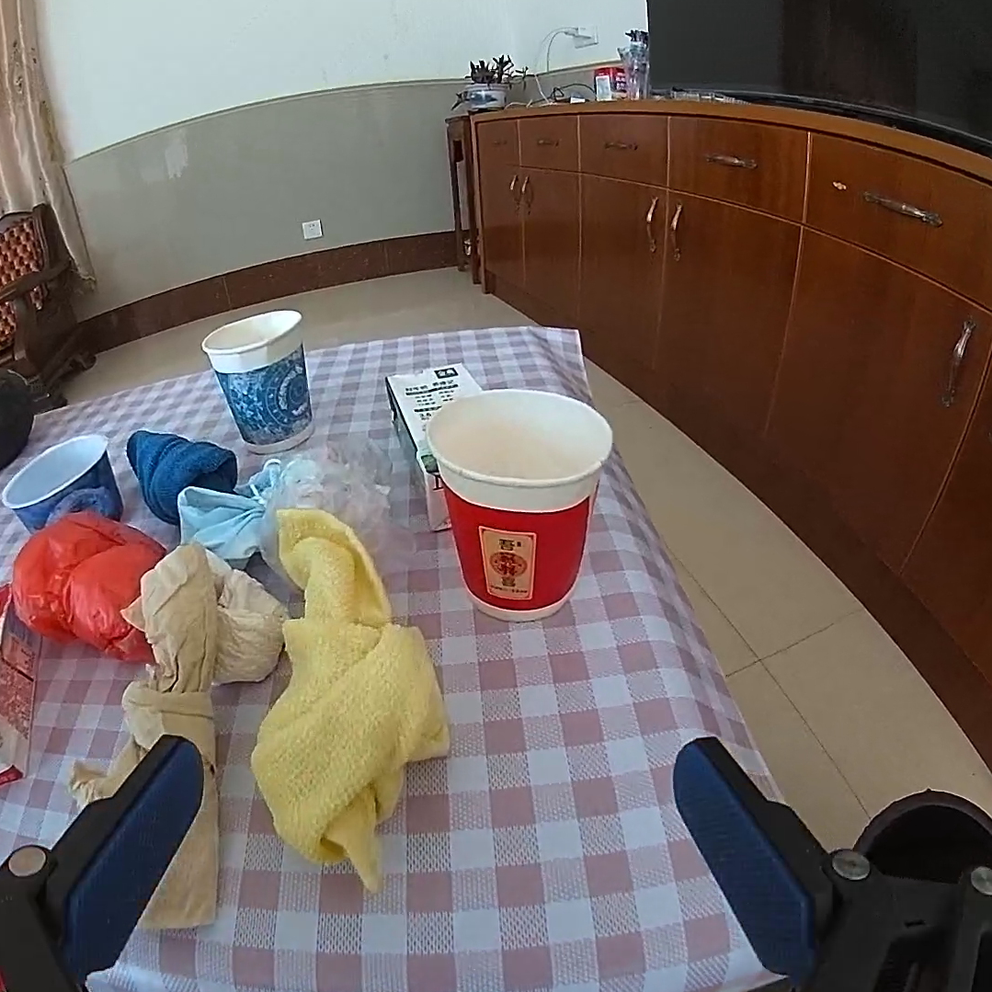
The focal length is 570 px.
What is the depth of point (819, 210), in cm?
58.6
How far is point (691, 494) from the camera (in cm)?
102.7
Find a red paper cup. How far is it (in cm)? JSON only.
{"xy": [519, 505], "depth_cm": 19.0}
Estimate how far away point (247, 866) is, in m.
0.170
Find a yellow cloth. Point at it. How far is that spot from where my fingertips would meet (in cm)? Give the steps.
Where the fingertips would meet: at (442, 732), depth ~ 12.9 cm
Yellow cloth: at (359, 689), depth ~ 15.8 cm
Ahead = object depth - fingertip depth = 15.8 - 12.9 = 2.9 cm
Right of the fingertips ~ -2.3 cm
Down from the fingertips ~ -0.5 cm
Straight-line distance = sqrt(ahead**2 + right**2 + down**2) = sqrt(2.9**2 + (-2.3)**2 + (-0.5)**2) = 3.7 cm
